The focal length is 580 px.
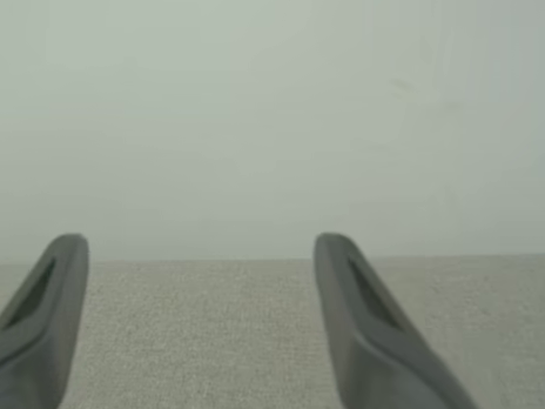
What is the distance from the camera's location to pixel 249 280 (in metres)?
0.451

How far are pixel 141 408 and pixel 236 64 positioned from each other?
1.298 feet

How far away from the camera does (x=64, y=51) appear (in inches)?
23.99

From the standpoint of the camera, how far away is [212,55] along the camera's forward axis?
605 mm

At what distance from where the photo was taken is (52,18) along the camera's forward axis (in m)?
0.596

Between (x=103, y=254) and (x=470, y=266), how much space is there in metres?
0.436

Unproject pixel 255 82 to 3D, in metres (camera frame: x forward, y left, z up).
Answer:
(0.614, 0.019, 0.129)

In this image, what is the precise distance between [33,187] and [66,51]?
0.573ft

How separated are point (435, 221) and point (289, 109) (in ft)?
0.673

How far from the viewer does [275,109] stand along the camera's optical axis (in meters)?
0.624

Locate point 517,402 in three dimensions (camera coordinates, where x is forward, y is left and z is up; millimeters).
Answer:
(312, -126, -103)

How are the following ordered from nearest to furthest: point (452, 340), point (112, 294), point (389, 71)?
point (452, 340), point (112, 294), point (389, 71)

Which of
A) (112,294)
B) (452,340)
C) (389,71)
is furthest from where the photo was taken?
(389,71)

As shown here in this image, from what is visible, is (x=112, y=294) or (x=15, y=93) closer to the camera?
(x=112, y=294)

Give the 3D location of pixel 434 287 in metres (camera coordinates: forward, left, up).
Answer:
(0.425, -0.113, -0.059)

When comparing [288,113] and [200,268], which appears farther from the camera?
[288,113]

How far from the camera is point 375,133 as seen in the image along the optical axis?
62.9 cm

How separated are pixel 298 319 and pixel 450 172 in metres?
0.324

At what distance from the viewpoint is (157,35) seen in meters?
0.599

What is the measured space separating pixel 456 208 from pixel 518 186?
0.214 feet

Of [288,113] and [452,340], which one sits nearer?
[452,340]

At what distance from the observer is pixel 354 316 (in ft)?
0.284

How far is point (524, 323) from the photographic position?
378 mm
